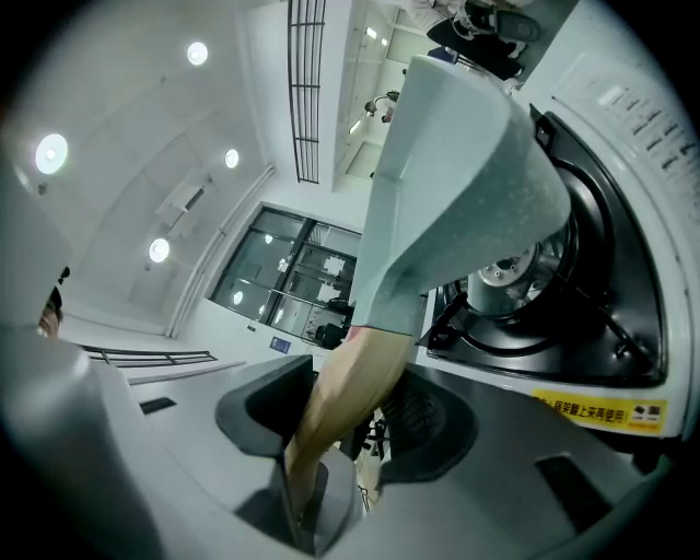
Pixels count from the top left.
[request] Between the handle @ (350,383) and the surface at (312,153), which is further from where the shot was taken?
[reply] I think the surface at (312,153).
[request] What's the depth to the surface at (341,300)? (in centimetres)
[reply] Its depth is about 409.5 centimetres.
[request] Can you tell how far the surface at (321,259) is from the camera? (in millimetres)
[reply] It's about 4514 millimetres away.
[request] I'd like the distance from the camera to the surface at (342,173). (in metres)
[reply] Around 4.744 metres.
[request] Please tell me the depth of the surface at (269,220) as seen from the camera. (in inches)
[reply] Roughly 185.3 inches.
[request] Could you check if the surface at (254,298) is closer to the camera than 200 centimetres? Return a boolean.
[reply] False
